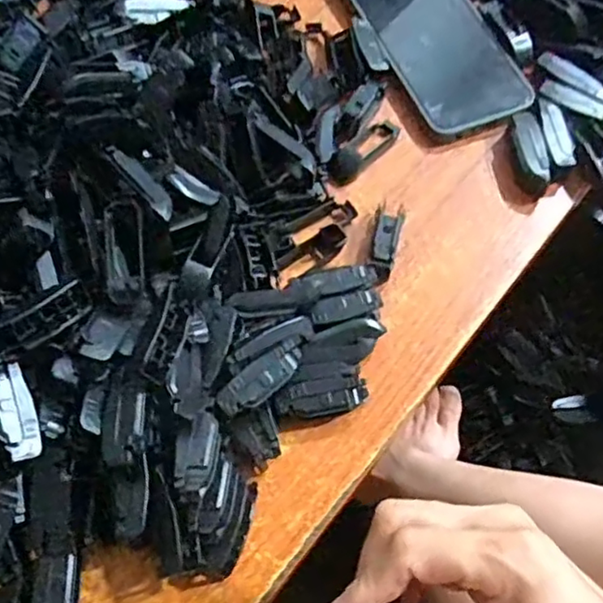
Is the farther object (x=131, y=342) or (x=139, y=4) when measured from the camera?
(x=139, y=4)

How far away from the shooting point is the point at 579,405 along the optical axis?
747 millimetres

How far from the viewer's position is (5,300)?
0.987 feet

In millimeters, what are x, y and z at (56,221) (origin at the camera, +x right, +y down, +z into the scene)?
(-118, -38, 317)

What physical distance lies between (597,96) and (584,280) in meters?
0.38

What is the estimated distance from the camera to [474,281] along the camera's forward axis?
375 millimetres

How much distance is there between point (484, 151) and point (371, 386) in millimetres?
179

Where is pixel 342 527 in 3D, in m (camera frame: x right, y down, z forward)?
(0.035, 0.195, 0.534)

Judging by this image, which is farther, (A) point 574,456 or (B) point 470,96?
(A) point 574,456

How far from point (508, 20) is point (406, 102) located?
9.7 cm

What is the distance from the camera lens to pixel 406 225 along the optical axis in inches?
15.44

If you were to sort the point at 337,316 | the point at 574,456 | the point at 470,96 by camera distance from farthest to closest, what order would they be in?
the point at 574,456 → the point at 470,96 → the point at 337,316

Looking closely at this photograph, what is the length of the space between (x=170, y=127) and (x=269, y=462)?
0.20 meters

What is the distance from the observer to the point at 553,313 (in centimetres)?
76.5

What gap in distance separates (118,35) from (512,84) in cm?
25.3

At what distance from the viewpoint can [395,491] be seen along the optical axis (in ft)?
1.68

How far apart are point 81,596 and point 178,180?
21.5 cm

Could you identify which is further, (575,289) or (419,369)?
(575,289)

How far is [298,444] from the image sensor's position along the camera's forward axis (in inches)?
12.93

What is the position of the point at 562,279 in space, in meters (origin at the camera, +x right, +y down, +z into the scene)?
(0.311, -0.025, 0.759)

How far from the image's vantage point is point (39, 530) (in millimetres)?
286

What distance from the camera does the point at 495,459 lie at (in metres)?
0.75

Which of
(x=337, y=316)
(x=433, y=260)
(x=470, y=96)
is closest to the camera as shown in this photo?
(x=337, y=316)
